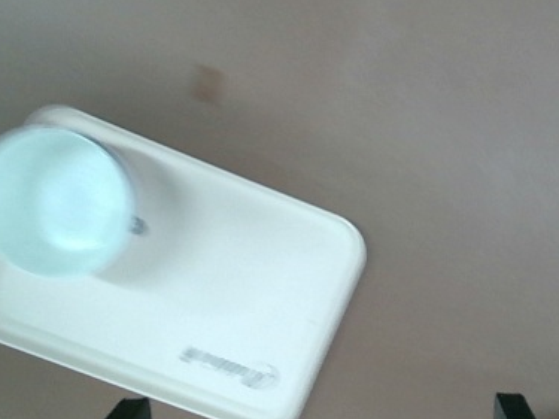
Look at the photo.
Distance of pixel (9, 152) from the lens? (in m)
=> It's about 0.478 meters away.
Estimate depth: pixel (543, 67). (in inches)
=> Looks like 18.9 inches.
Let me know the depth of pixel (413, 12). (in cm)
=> Close to 48.4 centimeters.
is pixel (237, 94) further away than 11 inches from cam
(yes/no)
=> yes
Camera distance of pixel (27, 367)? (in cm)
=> It's roughly 57.1 centimeters from the lens.
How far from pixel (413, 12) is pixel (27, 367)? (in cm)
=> Looks like 47.5 centimeters.
